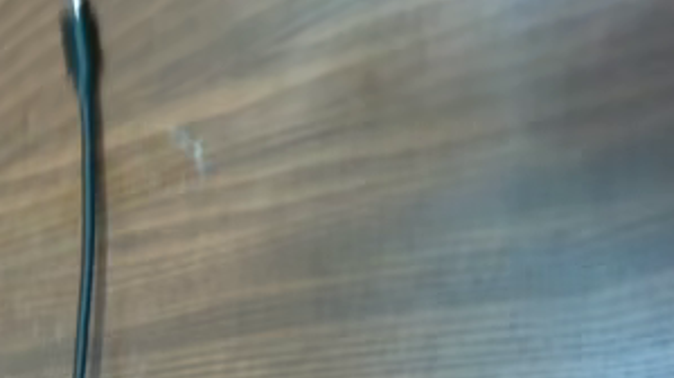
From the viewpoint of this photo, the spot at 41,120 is 24.6 cm away.
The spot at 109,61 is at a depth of 23.0 cm.
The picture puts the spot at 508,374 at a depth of 22.2 cm.
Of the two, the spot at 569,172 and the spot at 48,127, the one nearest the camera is the spot at 569,172.
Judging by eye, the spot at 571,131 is 19.6 cm from the camera.
